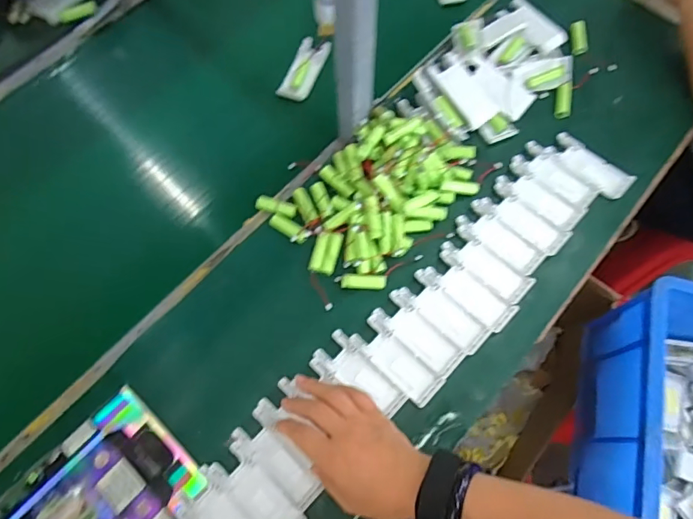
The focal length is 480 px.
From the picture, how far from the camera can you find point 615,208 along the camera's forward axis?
0.588 meters

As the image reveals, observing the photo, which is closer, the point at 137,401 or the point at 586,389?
the point at 137,401

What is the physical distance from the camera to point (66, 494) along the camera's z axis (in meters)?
0.496

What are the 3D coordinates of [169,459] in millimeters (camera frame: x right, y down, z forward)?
(-185, 210, 505)

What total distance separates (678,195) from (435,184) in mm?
545

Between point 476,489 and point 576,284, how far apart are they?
30.0cm

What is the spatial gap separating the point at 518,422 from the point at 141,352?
0.821 m

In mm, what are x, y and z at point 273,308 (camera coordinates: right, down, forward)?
(-83, 56, 548)

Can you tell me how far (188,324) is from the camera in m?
0.545

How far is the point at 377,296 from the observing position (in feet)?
1.809

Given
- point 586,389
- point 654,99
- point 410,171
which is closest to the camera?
point 410,171

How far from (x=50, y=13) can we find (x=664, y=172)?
0.905 meters

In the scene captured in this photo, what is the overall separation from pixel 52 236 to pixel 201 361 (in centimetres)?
50.5

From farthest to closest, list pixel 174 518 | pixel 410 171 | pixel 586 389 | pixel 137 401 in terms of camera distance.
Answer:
pixel 586 389 → pixel 410 171 → pixel 137 401 → pixel 174 518

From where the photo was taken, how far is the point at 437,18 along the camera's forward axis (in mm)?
782

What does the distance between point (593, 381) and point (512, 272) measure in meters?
0.342

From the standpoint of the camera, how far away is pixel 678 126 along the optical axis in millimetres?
647

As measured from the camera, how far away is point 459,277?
1.833 ft

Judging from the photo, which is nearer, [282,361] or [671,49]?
[282,361]

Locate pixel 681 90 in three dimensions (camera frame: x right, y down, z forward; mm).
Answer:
(472, -238, 671)

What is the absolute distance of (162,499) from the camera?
488 mm

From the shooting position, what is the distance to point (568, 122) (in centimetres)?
64.6

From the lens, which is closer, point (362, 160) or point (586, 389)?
point (362, 160)
